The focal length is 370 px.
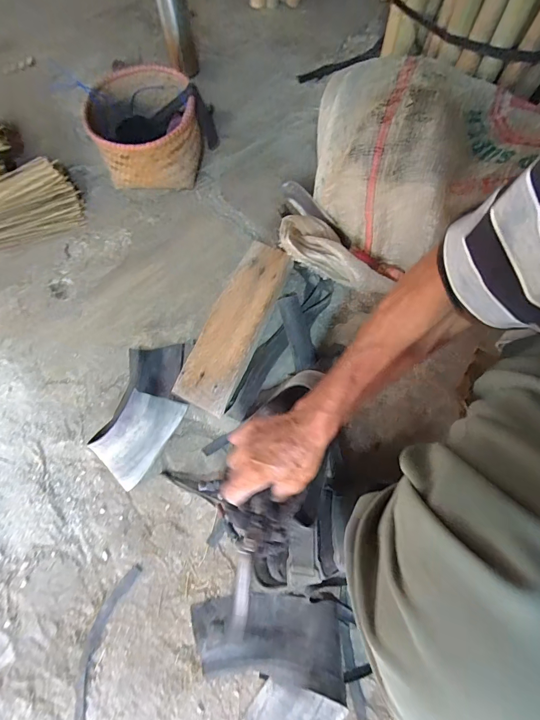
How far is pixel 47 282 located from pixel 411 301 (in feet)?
2.238

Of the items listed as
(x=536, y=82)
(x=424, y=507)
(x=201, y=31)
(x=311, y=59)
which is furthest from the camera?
(x=201, y=31)

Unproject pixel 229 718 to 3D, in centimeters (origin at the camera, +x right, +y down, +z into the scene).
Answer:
(-5.3, 46.9, 47.9)

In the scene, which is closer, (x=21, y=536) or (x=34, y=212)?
(x=21, y=536)

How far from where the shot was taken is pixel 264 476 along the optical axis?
41.0 cm

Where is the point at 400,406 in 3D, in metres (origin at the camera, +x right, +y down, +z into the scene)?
(0.220, 0.079, 0.616)

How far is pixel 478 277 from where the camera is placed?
0.275 meters

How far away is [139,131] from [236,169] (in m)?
0.211

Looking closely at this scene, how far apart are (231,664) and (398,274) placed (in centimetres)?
62.6

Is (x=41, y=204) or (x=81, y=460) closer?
(x=81, y=460)

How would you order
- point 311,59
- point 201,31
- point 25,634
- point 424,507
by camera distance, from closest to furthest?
1. point 424,507
2. point 25,634
3. point 311,59
4. point 201,31

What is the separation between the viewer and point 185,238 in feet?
2.411

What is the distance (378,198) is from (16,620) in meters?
0.858

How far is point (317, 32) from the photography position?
93.1 cm

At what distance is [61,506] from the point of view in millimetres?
581

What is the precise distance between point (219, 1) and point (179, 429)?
118.0cm

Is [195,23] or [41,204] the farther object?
[195,23]

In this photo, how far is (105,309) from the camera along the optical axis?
682 mm

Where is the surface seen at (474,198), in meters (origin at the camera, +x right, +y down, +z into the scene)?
(0.313, -0.247, 0.559)

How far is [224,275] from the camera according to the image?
2.289 ft

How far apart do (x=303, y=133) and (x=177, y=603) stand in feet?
3.060

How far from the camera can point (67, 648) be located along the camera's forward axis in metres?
0.522

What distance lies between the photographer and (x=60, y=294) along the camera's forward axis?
700mm
